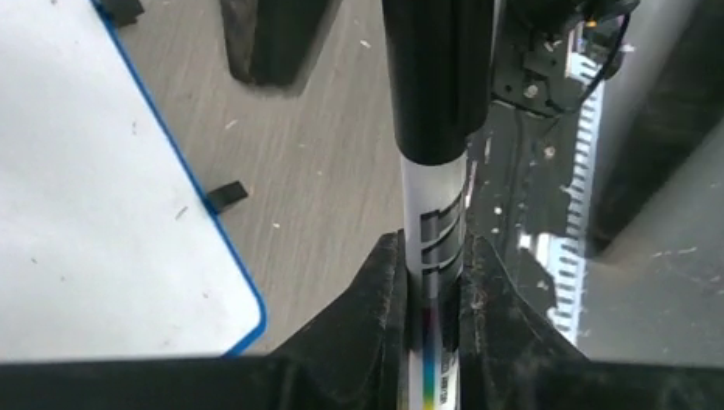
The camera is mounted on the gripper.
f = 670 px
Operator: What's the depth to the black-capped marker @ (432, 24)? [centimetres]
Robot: 7.9 centimetres
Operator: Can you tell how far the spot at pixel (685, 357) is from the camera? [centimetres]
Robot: 58.0 centimetres
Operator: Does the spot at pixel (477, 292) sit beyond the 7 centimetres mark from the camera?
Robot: Yes
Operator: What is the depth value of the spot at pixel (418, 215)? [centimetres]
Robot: 10.5 centimetres
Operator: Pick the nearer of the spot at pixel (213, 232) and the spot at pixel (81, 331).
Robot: The spot at pixel (81, 331)
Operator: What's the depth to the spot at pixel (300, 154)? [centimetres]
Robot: 49.3 centimetres
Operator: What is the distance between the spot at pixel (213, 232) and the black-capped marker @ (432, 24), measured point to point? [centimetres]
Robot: 37.2 centimetres
